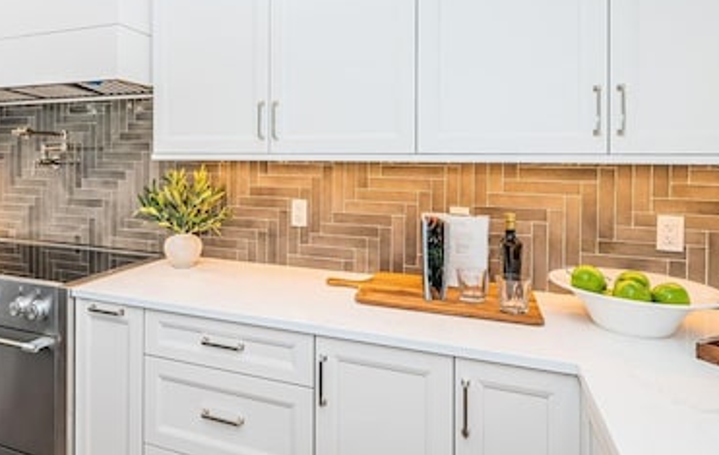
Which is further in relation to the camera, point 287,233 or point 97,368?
point 287,233

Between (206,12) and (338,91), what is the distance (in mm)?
633

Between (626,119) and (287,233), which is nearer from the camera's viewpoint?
(626,119)

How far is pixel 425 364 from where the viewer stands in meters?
1.47

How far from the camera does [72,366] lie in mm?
1766

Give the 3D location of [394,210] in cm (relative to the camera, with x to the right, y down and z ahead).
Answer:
(12, -8, 211)

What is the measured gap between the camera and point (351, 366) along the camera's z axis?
153 cm

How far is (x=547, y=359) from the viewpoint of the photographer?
1.37 metres

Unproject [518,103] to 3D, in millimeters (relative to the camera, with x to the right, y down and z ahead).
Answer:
(471, -387, 1640)

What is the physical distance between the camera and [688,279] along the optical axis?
188 centimetres

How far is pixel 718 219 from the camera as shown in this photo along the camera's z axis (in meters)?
1.85

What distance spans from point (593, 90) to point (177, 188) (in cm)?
155

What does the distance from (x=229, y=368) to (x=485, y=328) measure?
781mm

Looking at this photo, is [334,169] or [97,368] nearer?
[97,368]

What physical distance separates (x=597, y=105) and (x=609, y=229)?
20.8 inches

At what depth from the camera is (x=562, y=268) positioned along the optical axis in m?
1.99

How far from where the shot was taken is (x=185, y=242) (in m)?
2.08

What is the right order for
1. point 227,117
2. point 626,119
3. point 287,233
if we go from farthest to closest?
point 287,233
point 227,117
point 626,119

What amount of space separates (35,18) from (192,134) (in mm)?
830

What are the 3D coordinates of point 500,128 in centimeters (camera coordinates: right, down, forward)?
(42, -31, 166)

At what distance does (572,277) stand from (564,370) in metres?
0.38

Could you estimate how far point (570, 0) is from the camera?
1.56 meters

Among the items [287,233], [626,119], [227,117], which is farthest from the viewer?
[287,233]
